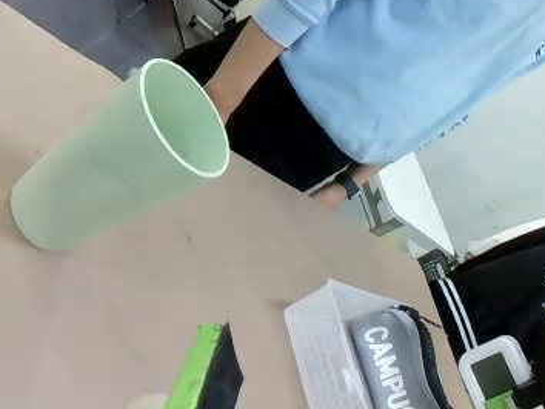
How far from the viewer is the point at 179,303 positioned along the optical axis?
1.718 feet

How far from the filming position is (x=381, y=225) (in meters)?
1.611

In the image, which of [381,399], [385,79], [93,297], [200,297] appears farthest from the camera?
[385,79]

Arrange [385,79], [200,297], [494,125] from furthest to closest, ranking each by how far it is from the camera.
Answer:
[494,125] > [385,79] > [200,297]

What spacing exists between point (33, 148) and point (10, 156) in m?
0.029

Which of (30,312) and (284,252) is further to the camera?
(284,252)

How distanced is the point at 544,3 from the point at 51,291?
2.556 ft

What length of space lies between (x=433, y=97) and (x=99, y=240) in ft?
1.940

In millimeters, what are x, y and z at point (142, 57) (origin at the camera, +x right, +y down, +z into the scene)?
(-574, -623, 2306)

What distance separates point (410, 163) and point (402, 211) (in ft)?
1.281

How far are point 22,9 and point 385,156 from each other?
1472mm

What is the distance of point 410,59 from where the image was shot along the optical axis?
797 millimetres

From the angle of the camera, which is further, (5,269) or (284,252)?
(284,252)

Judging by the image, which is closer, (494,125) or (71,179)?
(71,179)

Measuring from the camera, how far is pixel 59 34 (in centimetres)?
188.0

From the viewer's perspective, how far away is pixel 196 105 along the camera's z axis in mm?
391

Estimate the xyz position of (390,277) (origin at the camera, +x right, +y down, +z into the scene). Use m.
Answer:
(0.230, 0.146, 1.074)

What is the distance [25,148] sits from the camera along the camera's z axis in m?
0.436

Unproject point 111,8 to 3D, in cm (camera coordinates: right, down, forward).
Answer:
(-71.5, -83.0, 224.3)

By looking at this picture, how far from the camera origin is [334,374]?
2.022ft

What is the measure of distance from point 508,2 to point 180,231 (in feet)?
1.886

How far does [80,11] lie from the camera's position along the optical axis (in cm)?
203.9

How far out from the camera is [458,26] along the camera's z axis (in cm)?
76.4
